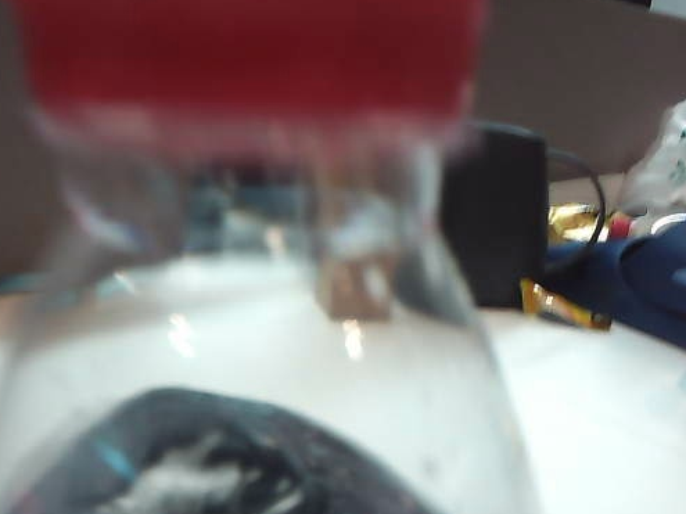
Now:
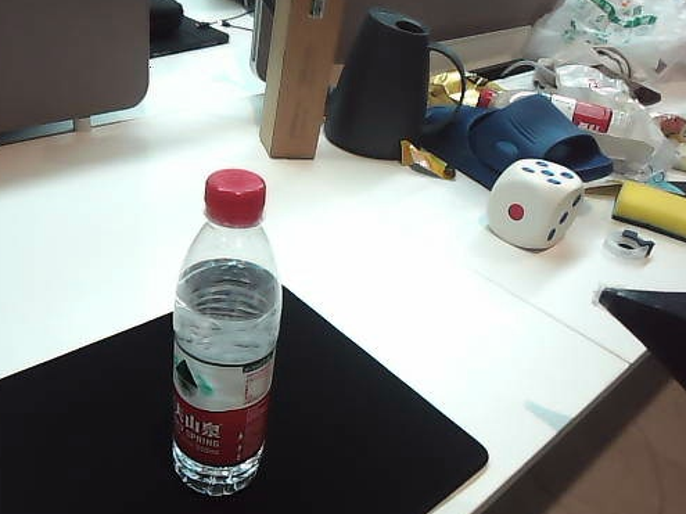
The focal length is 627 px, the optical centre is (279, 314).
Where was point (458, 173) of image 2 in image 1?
[614, 323]
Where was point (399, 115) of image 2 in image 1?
[515, 246]
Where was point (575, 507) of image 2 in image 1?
out of view
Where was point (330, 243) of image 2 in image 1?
[451, 426]
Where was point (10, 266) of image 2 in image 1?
out of view
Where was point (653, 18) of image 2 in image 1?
out of view
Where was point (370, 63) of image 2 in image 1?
[467, 181]
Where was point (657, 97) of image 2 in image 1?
out of view
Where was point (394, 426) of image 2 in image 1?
out of view
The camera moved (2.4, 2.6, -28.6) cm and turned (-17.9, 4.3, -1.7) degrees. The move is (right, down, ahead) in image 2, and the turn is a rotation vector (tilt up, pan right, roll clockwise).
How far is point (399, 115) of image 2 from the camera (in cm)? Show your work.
In image 1: (515, 246)
Lens distortion: small
Without the rotation = (515, 246) rotated by (17.9, -4.3, 1.7) degrees = (485, 46)
Disparity in x = 485 − 399 = 86 px
Pixels from centre = 485 − 279 = 206 px
Depth = (focal length × move right − pixels from centre × move ahead) ÷ disparity = (627 × 2.4 − 206 × (-28.6)) ÷ 86 = (1504.8 − (-5891.6)) ÷ 86 = 7396.4 ÷ 86 = 86.0 cm
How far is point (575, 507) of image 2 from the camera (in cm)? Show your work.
In image 1: out of view, so can't triangulate
Depth by eye ≈ 126.1 cm
